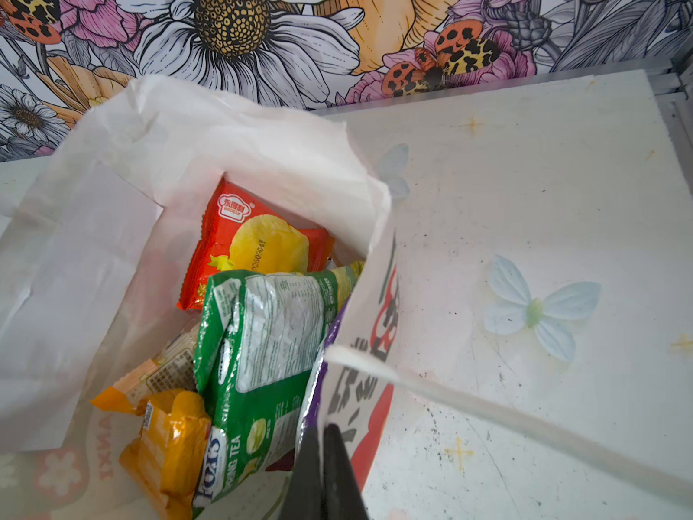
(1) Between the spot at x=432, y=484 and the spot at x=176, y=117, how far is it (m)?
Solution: 0.344
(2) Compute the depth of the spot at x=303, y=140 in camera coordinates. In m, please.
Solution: 0.122
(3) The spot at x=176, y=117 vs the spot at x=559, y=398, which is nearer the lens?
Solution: spot at x=176, y=117
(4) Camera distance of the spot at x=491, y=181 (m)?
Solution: 0.383
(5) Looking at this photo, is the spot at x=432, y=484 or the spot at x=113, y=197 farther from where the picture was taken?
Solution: spot at x=432, y=484
